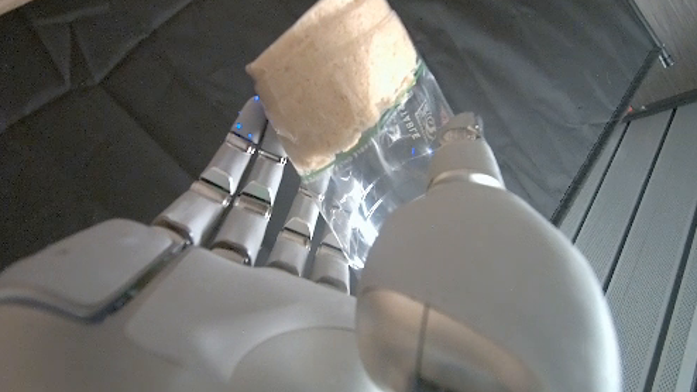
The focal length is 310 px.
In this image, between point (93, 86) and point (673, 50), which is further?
point (673, 50)

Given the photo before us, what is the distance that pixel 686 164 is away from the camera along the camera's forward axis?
1.621 meters

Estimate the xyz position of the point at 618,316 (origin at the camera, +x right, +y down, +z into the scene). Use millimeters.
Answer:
(1019, 425, 1304)

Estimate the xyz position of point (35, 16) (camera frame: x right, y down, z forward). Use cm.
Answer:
(-41.0, -21.8, 37.2)

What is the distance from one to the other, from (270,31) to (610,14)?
0.978 m

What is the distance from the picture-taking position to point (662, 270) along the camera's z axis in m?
1.336

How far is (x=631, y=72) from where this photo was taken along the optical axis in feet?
3.119

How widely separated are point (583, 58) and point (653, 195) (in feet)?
3.706

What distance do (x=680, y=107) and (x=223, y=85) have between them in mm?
2478

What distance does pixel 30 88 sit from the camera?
366 millimetres

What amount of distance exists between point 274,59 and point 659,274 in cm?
175.3

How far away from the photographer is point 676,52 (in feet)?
5.933

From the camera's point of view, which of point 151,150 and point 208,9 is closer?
point 151,150

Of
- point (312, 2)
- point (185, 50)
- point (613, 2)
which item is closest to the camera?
point (185, 50)

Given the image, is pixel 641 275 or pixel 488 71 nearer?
pixel 488 71

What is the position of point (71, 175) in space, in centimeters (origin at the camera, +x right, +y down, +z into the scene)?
(-36.5, -2.5, 37.8)

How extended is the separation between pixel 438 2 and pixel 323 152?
0.712 metres

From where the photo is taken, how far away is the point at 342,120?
107mm

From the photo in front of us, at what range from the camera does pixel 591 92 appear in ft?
2.860

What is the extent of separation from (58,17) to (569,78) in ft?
3.423

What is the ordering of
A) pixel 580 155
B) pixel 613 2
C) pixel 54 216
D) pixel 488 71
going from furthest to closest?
pixel 613 2 > pixel 580 155 > pixel 488 71 > pixel 54 216

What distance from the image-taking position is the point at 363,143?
0.365 ft

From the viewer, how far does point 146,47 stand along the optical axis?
430 mm
